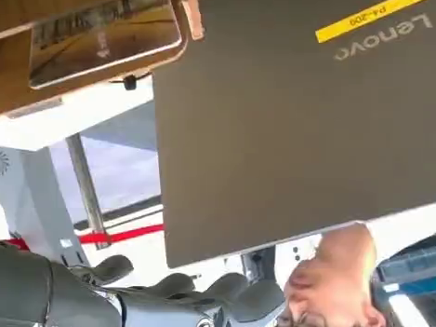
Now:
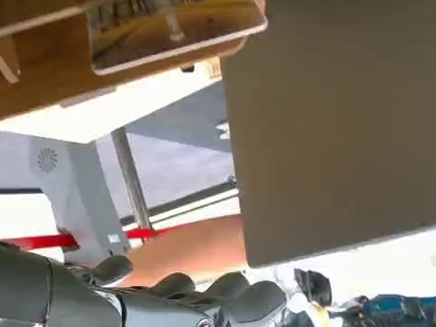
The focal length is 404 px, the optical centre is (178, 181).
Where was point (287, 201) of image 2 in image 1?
[203, 210]
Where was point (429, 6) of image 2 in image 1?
[320, 49]
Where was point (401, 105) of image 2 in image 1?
[293, 131]
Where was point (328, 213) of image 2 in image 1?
[234, 220]
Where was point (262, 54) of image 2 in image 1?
[189, 81]
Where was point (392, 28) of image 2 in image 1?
[291, 66]
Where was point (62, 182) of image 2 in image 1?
[15, 186]
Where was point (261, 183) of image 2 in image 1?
[183, 193]
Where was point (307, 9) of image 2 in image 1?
[227, 44]
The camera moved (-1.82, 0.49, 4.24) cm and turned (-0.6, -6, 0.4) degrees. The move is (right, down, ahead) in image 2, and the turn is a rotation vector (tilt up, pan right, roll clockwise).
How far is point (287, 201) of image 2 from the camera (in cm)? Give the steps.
In image 1: (203, 210)
Lens distortion: small
Without the rotation = (203, 210) rotated by (0.6, 6, -0.4) degrees = (246, 206)
Shift in x = 246 - 287 = -41 px
Pixels from centre = 246 - 178 = 68 px
Depth = (focal length * move right - pixels from centre * move ahead) / shift = (404 * (-1.82) - 68 * 4.24) / (-41) = (-735.28 - 288.32) / (-41) = -1023.6 / (-41) = 25.0 cm
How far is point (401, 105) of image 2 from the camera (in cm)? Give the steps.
In image 1: (293, 131)
Lens distortion: small
Without the rotation = (293, 131) rotated by (0.6, 6, -0.4) degrees = (340, 124)
Shift in x = 340 - 401 = -61 px
Pixels from centre = 340 - 178 = 162 px
Depth = (focal length * move right - pixels from centre * move ahead) / shift = (404 * (-1.82) - 162 * 4.24) / (-61) = (-735.28 - 686.88) / (-61) = -1422.16 / (-61) = 23.3 cm
